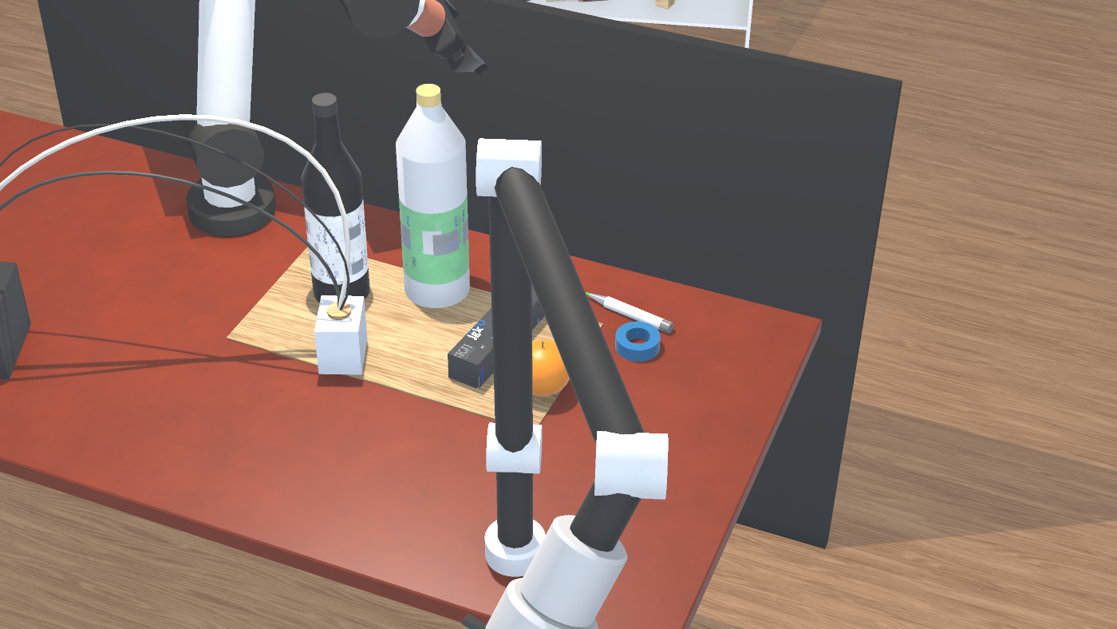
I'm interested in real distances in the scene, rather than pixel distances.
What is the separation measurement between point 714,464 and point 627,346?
0.713 feet

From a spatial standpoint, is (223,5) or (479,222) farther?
(479,222)

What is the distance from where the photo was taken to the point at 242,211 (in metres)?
2.364

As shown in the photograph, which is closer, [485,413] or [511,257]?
[511,257]

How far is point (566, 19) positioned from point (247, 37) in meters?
0.486

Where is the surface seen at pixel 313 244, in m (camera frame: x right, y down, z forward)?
(-0.318, -0.090, 2.202)

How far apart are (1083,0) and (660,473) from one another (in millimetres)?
3454

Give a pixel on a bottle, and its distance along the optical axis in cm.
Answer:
[329, 207], 215.0 cm

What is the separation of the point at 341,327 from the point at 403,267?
0.592 feet

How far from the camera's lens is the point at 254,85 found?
9.105 feet

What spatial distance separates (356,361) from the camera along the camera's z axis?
7.009 feet

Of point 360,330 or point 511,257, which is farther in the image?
point 360,330

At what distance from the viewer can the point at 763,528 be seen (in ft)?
9.636

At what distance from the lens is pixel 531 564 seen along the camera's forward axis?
4.516 ft

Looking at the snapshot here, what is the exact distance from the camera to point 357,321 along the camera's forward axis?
2.118m

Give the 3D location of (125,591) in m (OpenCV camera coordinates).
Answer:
(-0.719, 0.459, 2.823)

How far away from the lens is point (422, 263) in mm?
2211

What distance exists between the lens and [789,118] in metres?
2.420
